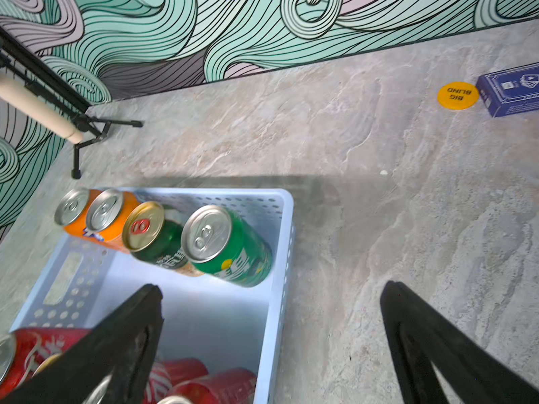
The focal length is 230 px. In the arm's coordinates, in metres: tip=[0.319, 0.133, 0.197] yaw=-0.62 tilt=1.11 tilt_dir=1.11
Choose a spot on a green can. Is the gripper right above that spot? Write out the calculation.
Green can: at (230, 248)
Going straight down, the gripper lands at: (323, 357)
Gap right in the picture ≈ -0.061 m
Gap up in the picture ≈ 0.073 m
Picture right, in the arm's axes = (cos(yaw), sin(yaw)) = (cos(-0.62), sin(-0.62)) = (0.814, -0.581)
Picture up, in the arm's axes = (-sin(yaw), cos(yaw)) = (0.581, 0.814)
Move = gap right × picture right + gap up × picture up = -0.061 × (0.814, -0.581) + 0.073 × (0.581, 0.814) = (-0.007, 0.095) m
Goal = tip + move = (0.319, 0.133) + (-0.007, 0.095) = (0.312, 0.228) m
Distance to move = √((-0.007)² + 0.095²) = 0.095 m
Lined up (within 0.02 m)? 0.095 ≥ 0.02, so no
